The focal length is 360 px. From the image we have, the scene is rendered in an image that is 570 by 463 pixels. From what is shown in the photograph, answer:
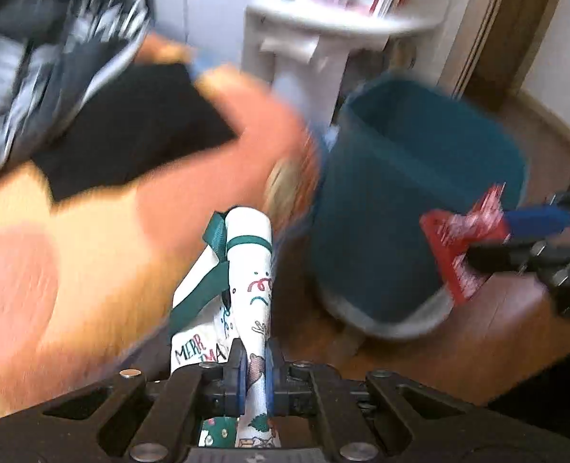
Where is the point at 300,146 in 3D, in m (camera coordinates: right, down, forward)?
(0.019, -0.100, 0.415)

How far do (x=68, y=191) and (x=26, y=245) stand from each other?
7.2cm

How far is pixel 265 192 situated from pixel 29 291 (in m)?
0.250

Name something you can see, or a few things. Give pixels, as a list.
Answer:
- white Christmas-print gift bag (246,277)

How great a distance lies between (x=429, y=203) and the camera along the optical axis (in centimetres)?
31.5

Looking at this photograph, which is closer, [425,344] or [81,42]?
[81,42]

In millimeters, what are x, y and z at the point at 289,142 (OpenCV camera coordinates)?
(6, -105, 412)

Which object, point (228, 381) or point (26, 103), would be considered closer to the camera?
point (228, 381)

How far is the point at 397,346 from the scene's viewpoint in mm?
684

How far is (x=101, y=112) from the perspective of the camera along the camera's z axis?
0.336m

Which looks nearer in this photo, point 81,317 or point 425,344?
point 81,317

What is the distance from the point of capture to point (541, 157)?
1.313m

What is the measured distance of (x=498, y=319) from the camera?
2.495 feet

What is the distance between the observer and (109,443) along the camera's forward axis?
6.0 centimetres

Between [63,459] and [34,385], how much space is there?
0.241 m

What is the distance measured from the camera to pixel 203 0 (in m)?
0.786

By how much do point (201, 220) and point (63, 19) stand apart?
33.0cm

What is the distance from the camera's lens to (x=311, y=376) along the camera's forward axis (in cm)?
9.8
